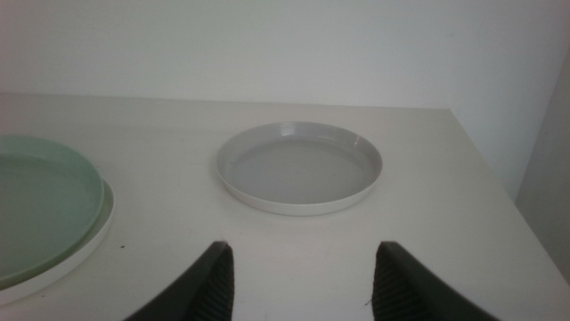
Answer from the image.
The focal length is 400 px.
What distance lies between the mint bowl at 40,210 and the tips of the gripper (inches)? That's about 14.6 inches.
